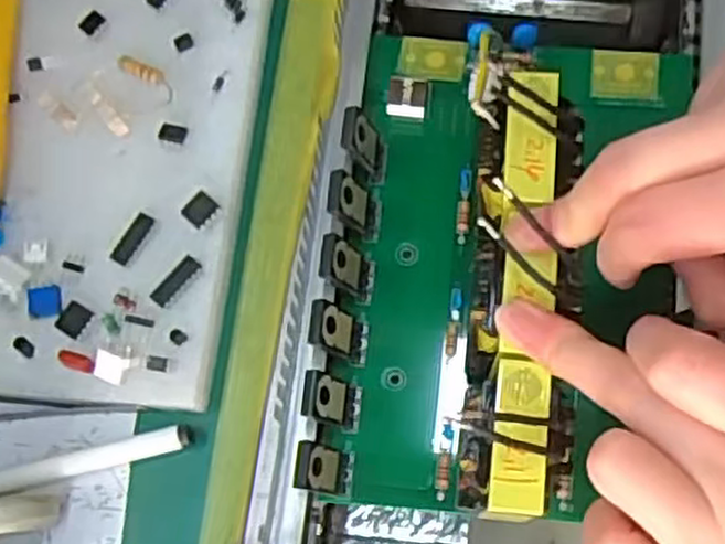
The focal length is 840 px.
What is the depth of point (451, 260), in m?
0.245
